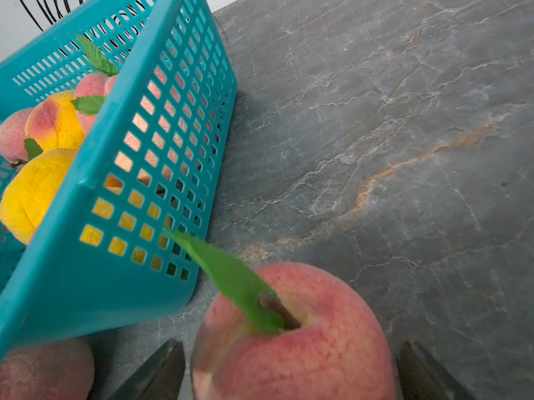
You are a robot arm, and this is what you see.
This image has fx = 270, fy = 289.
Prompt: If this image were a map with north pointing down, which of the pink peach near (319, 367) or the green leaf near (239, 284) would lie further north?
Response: The pink peach

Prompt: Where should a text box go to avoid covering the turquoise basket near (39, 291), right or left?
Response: Right

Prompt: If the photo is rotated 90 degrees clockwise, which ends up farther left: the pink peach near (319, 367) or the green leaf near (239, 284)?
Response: The pink peach

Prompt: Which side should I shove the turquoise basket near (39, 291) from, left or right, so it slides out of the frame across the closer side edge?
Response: Right

